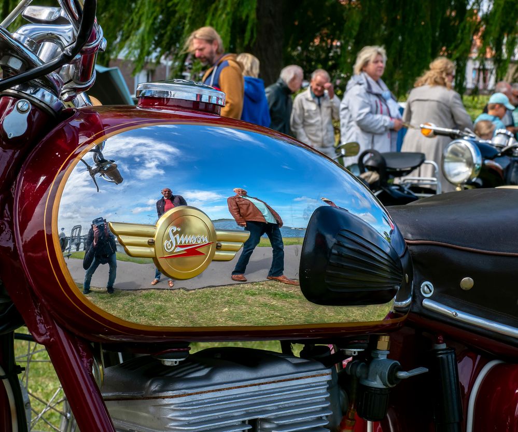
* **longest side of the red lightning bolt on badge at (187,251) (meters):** 0.07
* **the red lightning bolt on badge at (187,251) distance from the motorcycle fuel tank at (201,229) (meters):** 0.04
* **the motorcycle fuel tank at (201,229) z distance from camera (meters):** 1.45
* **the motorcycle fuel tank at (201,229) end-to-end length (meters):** 0.54
